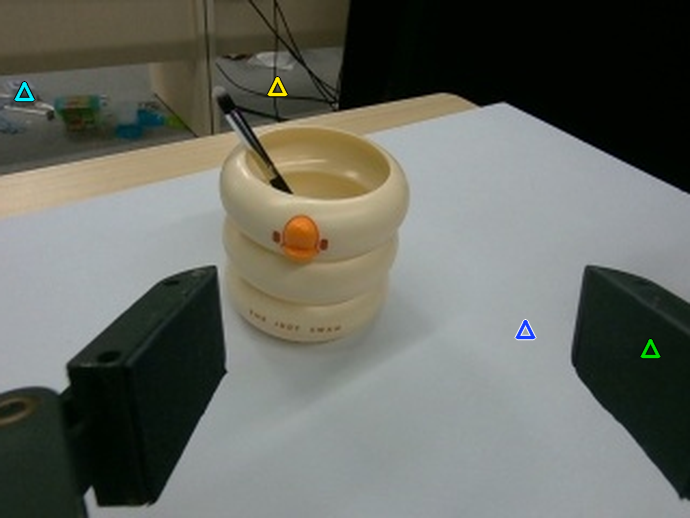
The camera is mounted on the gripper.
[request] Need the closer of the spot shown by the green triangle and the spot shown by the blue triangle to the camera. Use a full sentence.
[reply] Weighing the spot shown by the green triangle against the spot shown by the blue triangle for camera distance, the nearer is the spot shown by the green triangle.
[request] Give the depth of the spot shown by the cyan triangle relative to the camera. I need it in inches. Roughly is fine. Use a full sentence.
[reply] The spot shown by the cyan triangle is at a depth of 73 in.
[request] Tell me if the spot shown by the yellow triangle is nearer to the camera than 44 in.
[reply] no
